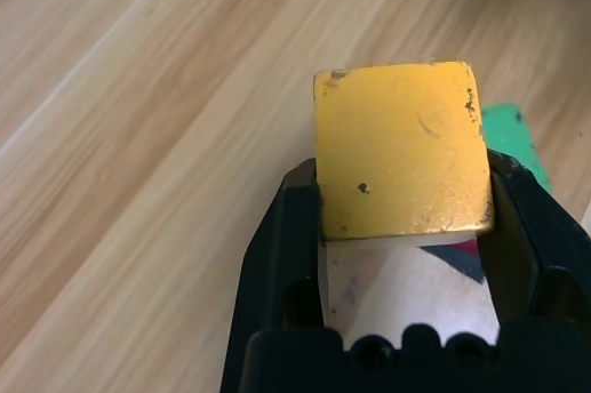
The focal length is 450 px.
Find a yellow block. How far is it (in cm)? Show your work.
Location: (400, 147)
Endpoints: (397, 65), (407, 236)
Span in pixels = √((407 − 397)² + (236 − 65)²) = 171 px
Physical span ≈ 4.0 cm
Distance = focal length × physical span ÷ span in pixels = 450 × 4.0 ÷ 171 = 10.5 cm
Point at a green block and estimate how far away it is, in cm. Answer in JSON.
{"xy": [508, 136], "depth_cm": 26.3}
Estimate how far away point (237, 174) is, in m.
0.258
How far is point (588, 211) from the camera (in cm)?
24.7
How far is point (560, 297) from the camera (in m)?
0.079
